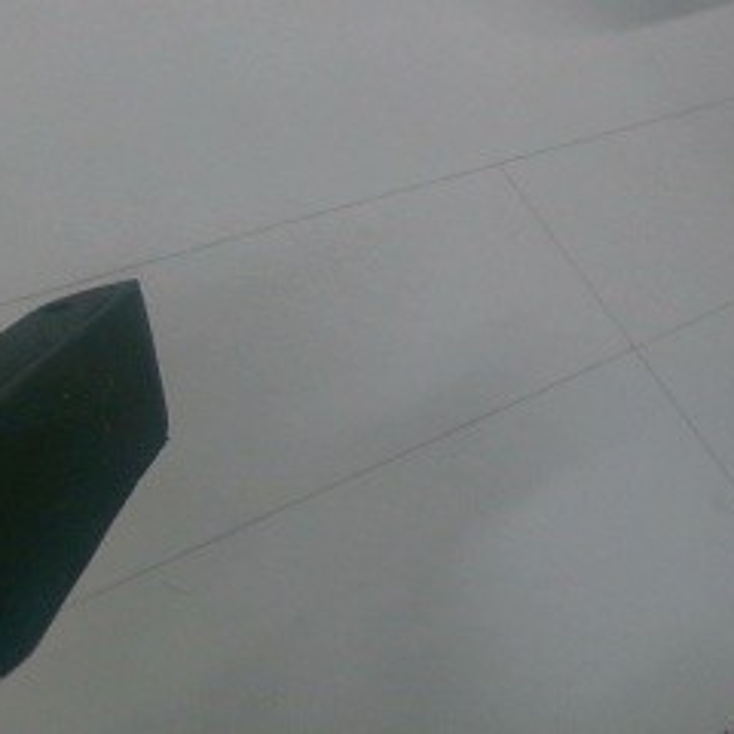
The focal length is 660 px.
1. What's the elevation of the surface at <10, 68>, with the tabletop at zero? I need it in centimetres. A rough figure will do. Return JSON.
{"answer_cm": 0}
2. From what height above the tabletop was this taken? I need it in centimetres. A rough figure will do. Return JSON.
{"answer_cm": 18}
